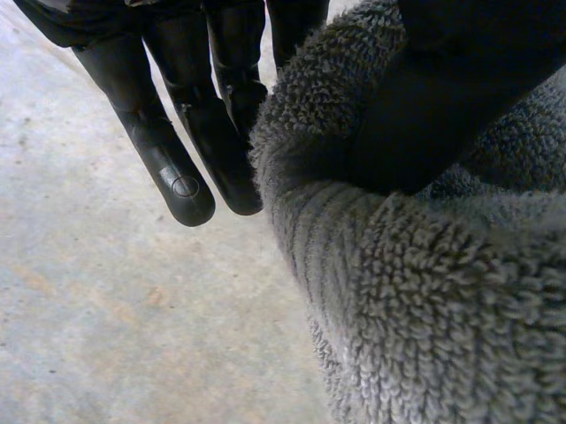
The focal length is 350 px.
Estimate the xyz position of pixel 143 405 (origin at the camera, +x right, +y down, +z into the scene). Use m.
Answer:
(-0.239, 0.324, 0.586)

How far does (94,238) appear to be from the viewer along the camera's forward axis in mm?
612

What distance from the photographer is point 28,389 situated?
1.877 ft

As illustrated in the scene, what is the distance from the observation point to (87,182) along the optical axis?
0.62 meters

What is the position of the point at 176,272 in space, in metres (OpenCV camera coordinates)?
(-0.192, 0.103, 0.619)

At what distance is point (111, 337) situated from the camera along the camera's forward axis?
23.41 inches

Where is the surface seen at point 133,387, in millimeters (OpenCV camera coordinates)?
(-257, 295, 588)

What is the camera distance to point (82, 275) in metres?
0.60

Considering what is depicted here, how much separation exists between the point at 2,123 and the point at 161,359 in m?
0.51

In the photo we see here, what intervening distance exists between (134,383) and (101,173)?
0.38m

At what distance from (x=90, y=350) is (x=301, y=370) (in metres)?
0.37

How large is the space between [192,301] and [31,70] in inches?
20.63

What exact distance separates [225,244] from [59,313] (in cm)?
30.6

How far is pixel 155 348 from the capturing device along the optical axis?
599 millimetres

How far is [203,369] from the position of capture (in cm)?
60.3

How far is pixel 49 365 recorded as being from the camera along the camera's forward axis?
58.0 centimetres

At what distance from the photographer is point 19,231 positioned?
0.60m

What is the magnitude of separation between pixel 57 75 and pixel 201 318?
0.53m
